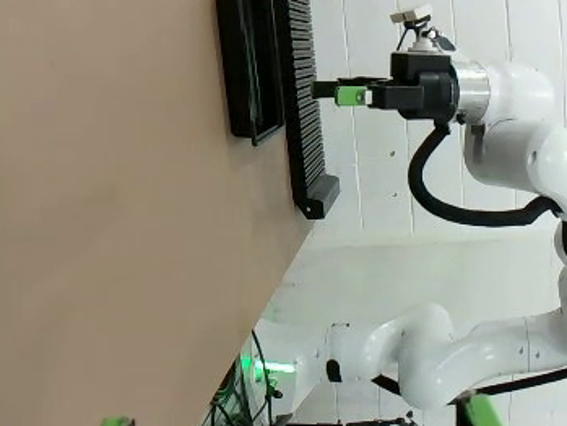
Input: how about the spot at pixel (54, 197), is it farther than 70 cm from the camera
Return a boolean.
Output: false
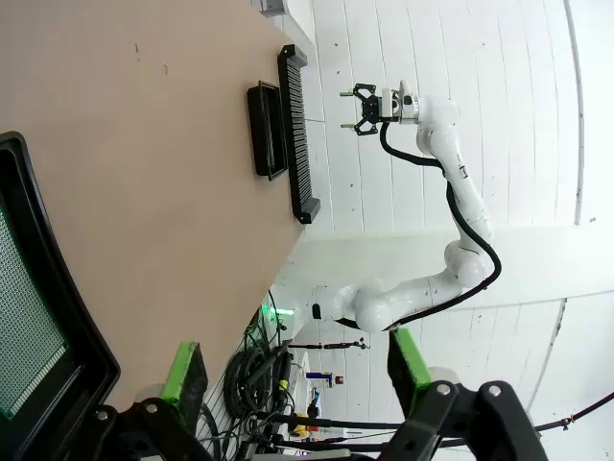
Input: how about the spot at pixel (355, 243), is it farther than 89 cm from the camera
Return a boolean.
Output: true
